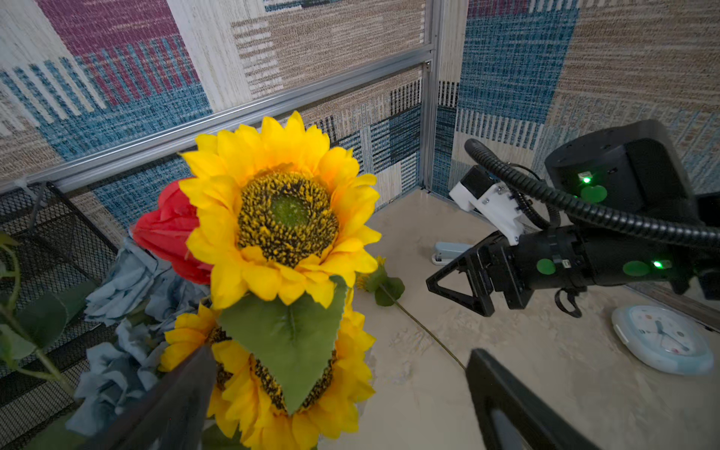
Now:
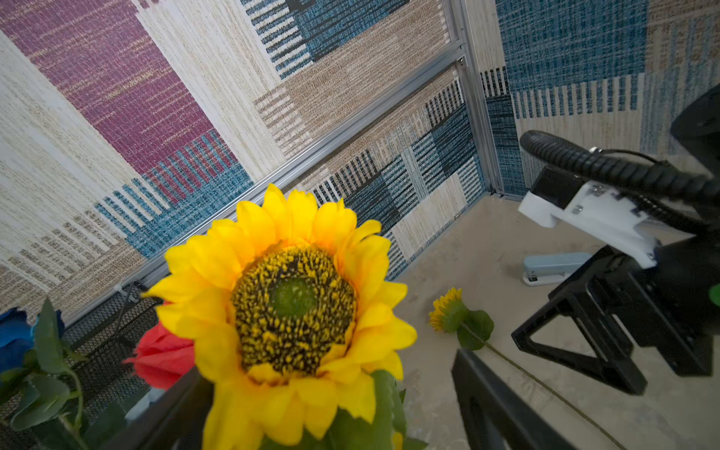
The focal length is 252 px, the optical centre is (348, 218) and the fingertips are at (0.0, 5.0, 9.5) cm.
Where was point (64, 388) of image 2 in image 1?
[1, 265]
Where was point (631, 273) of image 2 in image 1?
[502, 246]
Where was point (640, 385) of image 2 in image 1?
[490, 311]
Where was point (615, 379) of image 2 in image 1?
[479, 307]
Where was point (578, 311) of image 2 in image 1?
[469, 265]
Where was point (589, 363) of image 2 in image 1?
[467, 299]
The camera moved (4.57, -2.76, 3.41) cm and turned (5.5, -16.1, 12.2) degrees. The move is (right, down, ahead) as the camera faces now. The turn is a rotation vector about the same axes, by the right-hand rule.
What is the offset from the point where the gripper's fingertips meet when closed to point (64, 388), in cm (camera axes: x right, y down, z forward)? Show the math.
Same point in image 1: (1, 265)
Lens distortion: small
Corrected for the turn = (1, 265) rotated by (-5.5, 16.1, -12.2) degrees = (159, 325)
Disparity in x = 159 − 64 = 95 px
Pixels from centre = 159 − 348 = -189 px
Depth = (focal length × move right − pixels from centre × move ahead) ÷ disparity = (252 × 4.57 − (-189) × 3.41) ÷ 95 = (1151.64 − (-644.49)) ÷ 95 = 1796.13 ÷ 95 = 18.9 cm
Right of the camera ≈ -21.3 cm
Down from the camera ≈ 12.1 cm
From the fingertips = (right, down, depth) − fingertips = (-21.3, 12.1, 18.9) − (0.0, 5.0, 9.5) = (-21.3, 7.1, 9.4) cm
Between the fingers? no
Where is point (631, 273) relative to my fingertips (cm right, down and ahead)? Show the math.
Same point in image 1: (502, 246)
Lens distortion: small
Corrected for the turn = (502, 246) rotated by (-5.5, 16.1, -12.2) degrees = (632, 230)
Disparity in y = 230 − 273 = -43 px
Pixels from centre = 230 − 218 = 12 px
Depth = (focal length × move down − pixels from centre × move ahead) ÷ disparity = (252 × (-2.76) − 12 × 3.41) ÷ (-43) = (-695.52 − 40.92) ÷ (-43) = -736.44 ÷ (-43) = 17.1 cm
Right of the camera ≈ 19.3 cm
Down from the camera ≈ 3.5 cm
From the fingertips = (right, down, depth) − fingertips = (19.3, 3.5, 17.1) − (0.0, 5.0, 9.5) = (19.3, -1.5, 7.6) cm
Between the fingers? no
